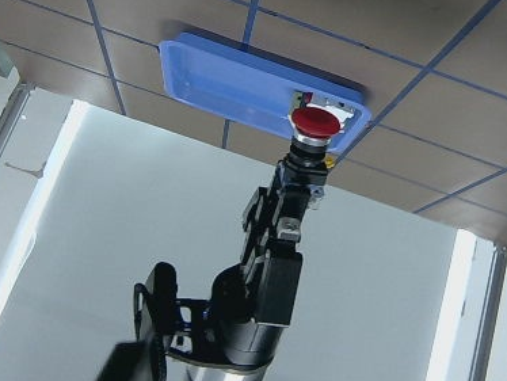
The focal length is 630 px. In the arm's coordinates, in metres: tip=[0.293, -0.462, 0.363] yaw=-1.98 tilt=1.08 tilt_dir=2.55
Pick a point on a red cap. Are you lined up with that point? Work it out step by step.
Red cap: at (317, 124)
Spot straight below the gripper: above the picture
Error right in the picture ≈ -0.058 m
Error up in the picture ≈ -0.347 m
Picture right, in the arm's axes = (cos(yaw), sin(yaw)) = (cos(-1.98), sin(-1.98)) = (-0.398, -0.917)
Picture up, in the arm's axes = (-sin(yaw), cos(yaw)) = (0.917, -0.398)
Move = error right × picture right + error up × picture up = -0.058 × (-0.398, -0.917) + (-0.347) × (0.917, -0.398) = (-0.295, 0.191) m
New position = tip + move = (0.293, -0.462) + (-0.295, 0.191) = (-0.002, -0.271) m
Distance to move = √((-0.295)² + 0.191²) = 0.351 m
Lined up (within 0.02 m)? 0.351 ≥ 0.02, so no
